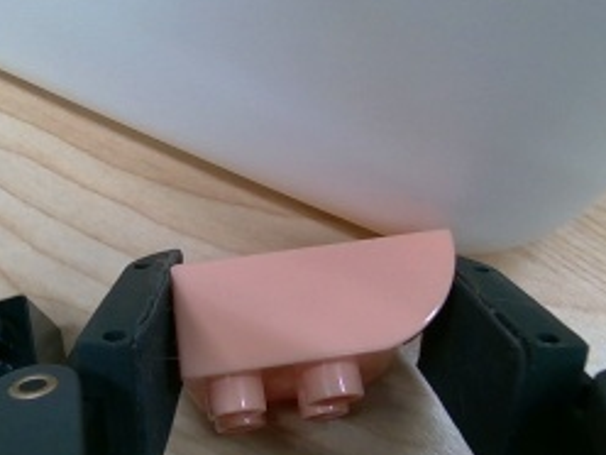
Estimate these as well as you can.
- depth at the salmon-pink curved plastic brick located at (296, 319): 8 centimetres
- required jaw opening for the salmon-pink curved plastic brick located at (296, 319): 3 centimetres
